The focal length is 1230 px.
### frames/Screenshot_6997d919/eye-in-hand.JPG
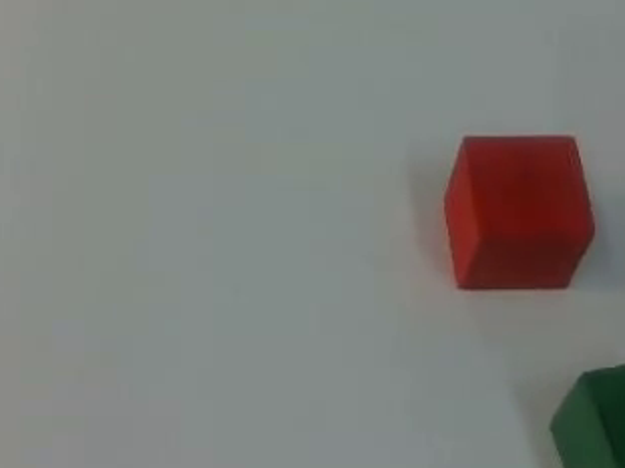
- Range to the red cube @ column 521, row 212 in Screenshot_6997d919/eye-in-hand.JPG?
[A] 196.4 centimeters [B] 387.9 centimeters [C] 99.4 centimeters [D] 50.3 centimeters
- D
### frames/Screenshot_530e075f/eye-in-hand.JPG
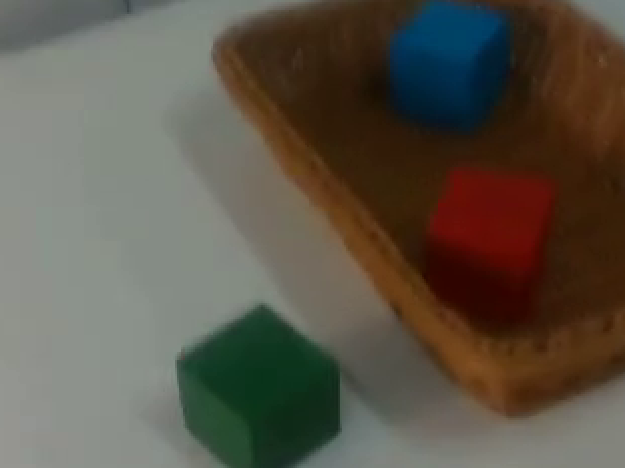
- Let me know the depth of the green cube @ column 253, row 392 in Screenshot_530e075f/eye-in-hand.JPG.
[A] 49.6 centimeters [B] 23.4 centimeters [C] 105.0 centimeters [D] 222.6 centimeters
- A
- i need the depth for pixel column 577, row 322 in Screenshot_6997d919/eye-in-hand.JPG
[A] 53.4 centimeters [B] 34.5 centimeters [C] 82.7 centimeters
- A
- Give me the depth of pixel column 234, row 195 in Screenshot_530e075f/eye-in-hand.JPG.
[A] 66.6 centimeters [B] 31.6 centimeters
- A
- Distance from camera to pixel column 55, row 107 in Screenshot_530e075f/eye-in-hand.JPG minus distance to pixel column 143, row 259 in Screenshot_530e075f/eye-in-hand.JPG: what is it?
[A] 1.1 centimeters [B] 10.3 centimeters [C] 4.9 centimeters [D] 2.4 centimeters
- B
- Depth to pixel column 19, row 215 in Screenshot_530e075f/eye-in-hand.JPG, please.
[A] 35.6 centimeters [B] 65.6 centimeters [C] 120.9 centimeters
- B
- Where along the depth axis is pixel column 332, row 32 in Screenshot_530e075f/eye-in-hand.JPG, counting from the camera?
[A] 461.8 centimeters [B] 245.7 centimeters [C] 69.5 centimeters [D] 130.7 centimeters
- C
